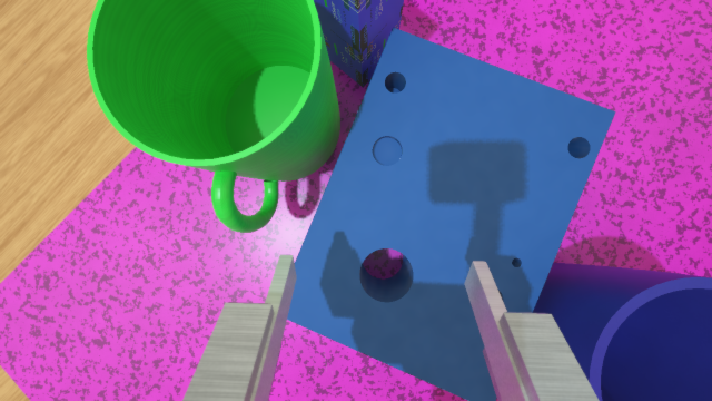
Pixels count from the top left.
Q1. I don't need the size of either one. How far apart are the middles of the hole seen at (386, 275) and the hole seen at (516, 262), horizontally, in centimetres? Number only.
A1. 7.6

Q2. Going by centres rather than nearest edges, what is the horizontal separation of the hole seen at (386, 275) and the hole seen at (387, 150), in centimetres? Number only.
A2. 7.4

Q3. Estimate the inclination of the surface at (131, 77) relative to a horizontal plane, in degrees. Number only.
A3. 89

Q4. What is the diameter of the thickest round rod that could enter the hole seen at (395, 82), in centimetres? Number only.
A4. 1.3

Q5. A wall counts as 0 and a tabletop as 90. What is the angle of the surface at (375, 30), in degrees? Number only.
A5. 0

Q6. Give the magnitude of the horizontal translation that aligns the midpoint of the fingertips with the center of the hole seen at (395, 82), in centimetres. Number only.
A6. 10.1

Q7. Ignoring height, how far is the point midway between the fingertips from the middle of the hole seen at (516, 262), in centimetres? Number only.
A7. 8.0

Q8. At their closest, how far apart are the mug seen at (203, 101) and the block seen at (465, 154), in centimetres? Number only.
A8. 1.2

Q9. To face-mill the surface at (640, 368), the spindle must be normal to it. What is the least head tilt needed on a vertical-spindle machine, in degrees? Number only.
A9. 83

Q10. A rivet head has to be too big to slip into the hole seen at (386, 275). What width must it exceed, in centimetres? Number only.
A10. 3.2

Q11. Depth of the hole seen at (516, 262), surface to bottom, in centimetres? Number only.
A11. 0.7

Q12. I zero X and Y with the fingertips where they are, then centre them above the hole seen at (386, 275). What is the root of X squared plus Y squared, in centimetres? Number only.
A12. 1.5

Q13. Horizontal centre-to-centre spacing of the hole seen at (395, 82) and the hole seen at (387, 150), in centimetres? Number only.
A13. 4.1

